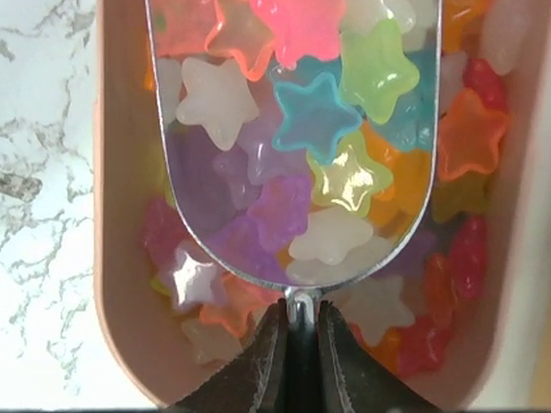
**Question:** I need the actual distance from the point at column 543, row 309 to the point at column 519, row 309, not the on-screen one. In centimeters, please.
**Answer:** I get 0.7cm.

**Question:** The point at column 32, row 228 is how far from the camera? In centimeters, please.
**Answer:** I'd estimate 18.2cm.

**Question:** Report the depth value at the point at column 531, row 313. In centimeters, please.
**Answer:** About 15.4cm.

